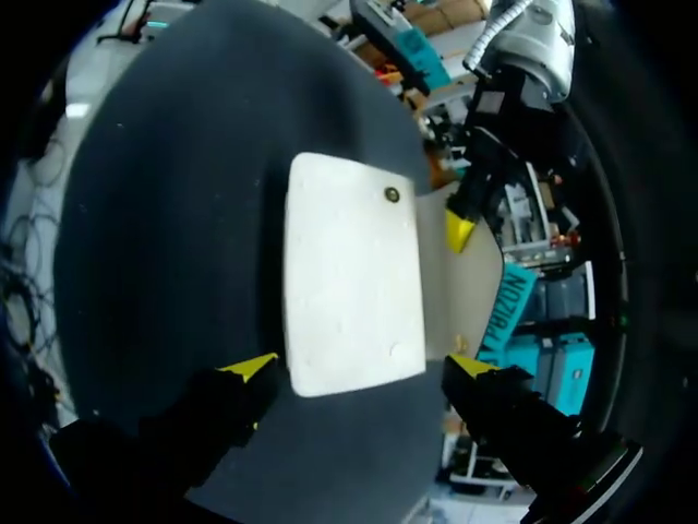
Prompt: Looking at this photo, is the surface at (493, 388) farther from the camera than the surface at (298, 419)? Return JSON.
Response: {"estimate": false}

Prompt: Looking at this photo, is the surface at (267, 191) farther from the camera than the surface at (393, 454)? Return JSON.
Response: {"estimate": false}

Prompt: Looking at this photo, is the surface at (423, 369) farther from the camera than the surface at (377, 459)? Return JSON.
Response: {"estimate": false}

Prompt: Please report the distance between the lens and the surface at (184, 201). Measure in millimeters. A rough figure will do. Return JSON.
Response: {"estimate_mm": 139}

